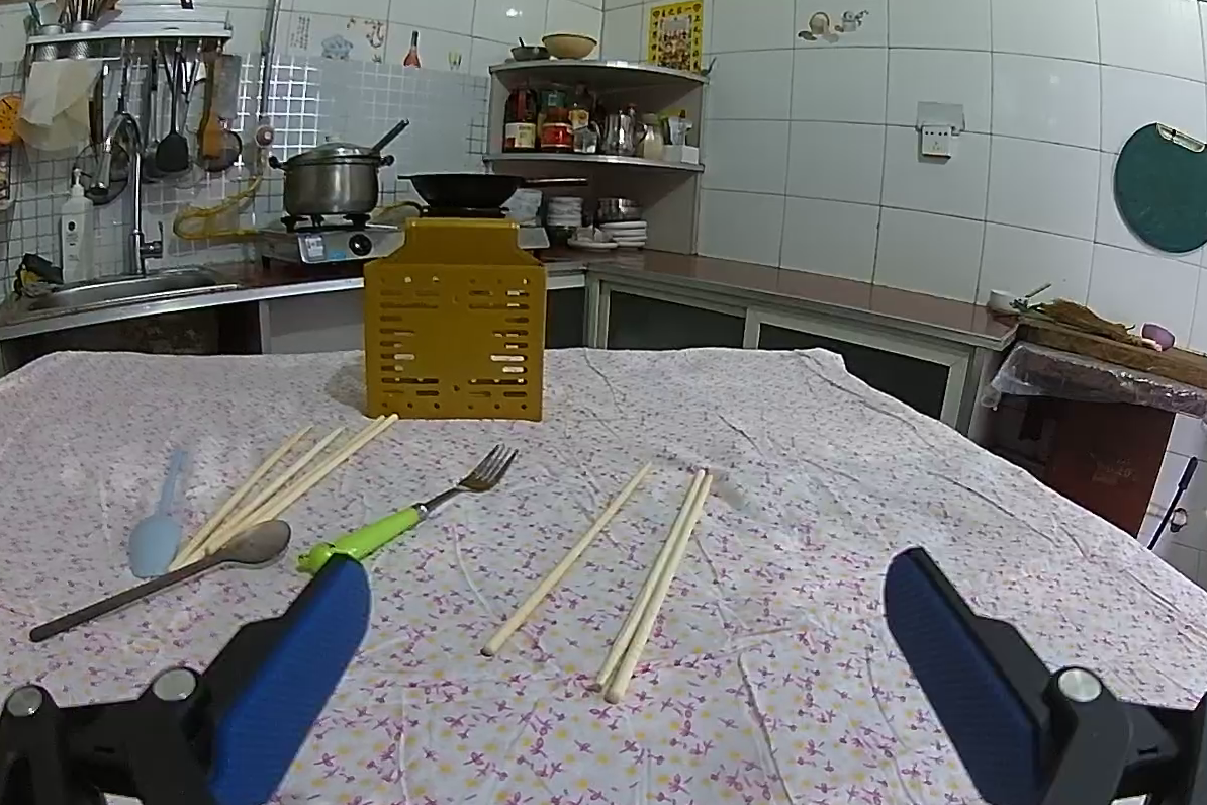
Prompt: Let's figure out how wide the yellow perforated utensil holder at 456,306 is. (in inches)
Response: It's about 5.9 inches across.

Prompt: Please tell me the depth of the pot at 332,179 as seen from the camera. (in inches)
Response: Estimated at 50.7 inches.

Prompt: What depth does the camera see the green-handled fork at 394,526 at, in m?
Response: It's about 0.326 metres away.

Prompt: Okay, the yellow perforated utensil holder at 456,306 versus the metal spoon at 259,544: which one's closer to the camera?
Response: The closer one is the metal spoon.

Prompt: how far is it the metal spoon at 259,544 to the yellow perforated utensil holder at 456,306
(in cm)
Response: About 25.8 centimetres, straight-line.

